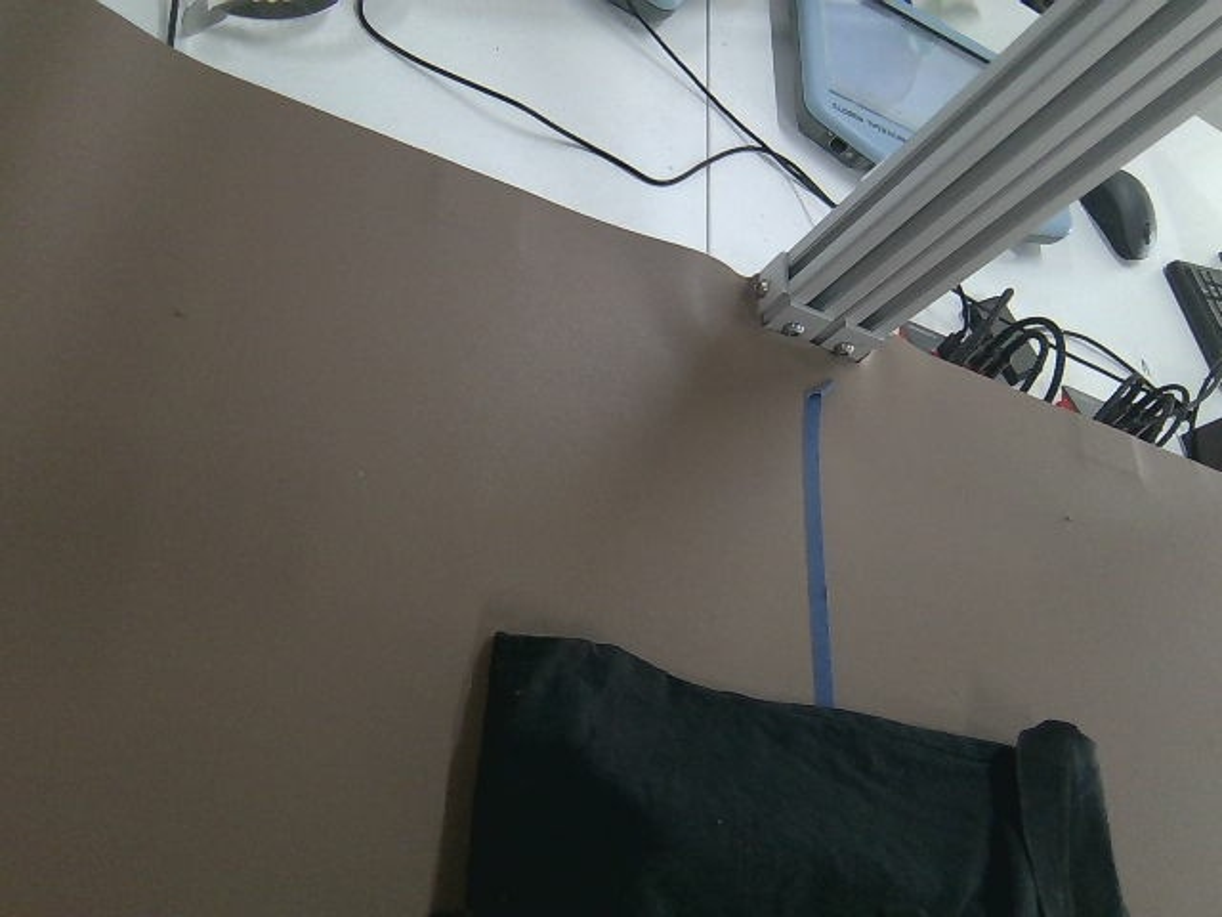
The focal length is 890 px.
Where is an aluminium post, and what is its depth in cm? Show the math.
Pixel: (955, 213)
Edge pixels: (949, 104), (1039, 226)
Size in pixels = √((1039 - 949)² + (226 - 104)²) = 152 px
Real size ≈ 6.5 cm
Distance = focal length × real size / size in pixels = 890 × 6.5 / 152 = 38.1 cm
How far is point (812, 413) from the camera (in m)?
0.441
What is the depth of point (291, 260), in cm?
34.0
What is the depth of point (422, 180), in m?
0.385
